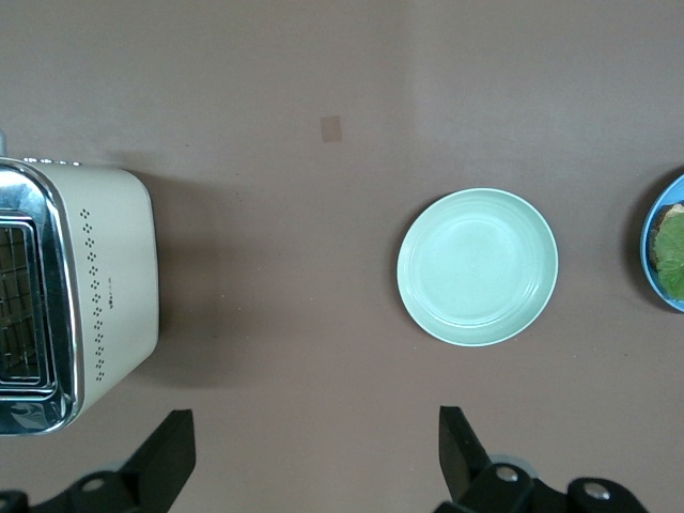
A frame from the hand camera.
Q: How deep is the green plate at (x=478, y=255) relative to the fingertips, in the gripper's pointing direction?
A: ~361 millimetres.
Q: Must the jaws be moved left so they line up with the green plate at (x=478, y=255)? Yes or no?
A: No.
